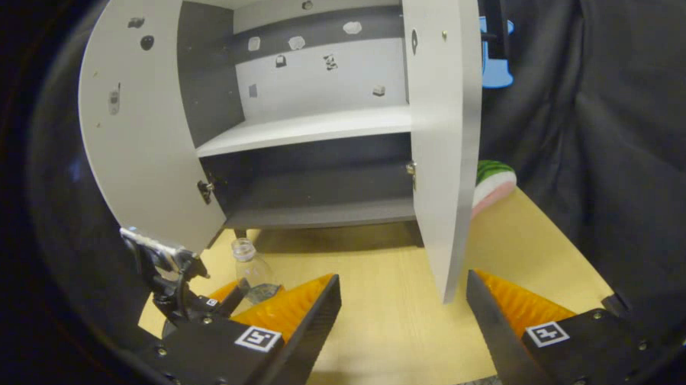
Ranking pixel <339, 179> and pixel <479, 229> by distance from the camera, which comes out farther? Pixel <339, 179>.
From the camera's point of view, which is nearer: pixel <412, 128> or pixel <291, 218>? Pixel <412, 128>.
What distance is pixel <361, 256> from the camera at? 22 inches.
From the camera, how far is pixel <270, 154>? 30 inches.
